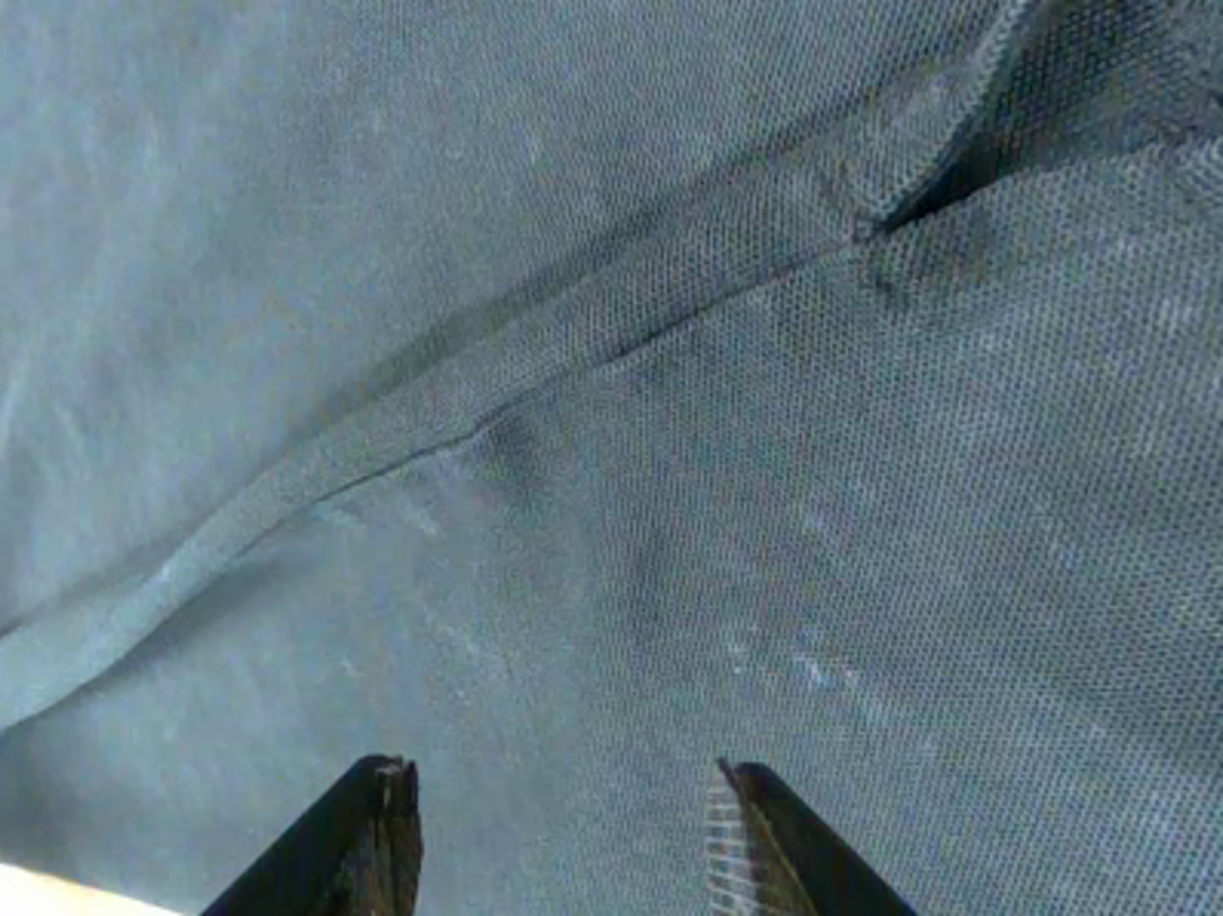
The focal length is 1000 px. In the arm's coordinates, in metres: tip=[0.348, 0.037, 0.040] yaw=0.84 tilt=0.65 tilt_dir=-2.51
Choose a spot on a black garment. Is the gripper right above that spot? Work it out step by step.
Black garment: pixel (560, 345)
Spot straight below the gripper: (795, 606)
Error right in the image ≈ -0.040 m
Error up in the image ≈ 0.030 m
Image right, in the arm's axes = (cos(yaw), sin(yaw)) = (cos(0.84), sin(0.84)) = (0.667, 0.745)
Image up, in the arm's axes = (-sin(yaw), cos(yaw)) = (-0.745, 0.667)
Move = error right * image right + error up * image up = -0.040 * (0.667, 0.745) + 0.030 * (-0.745, 0.667) = (-0.049, -0.010) m
Goal = tip + move = (0.348, 0.037) + (-0.049, -0.010) = (0.299, 0.027) m
Length of the move = sqrt((-0.049)^2 + (-0.010)^2) = 0.050 m
Lined up (within 0.02 m)? 0.050 >= 0.02, so no
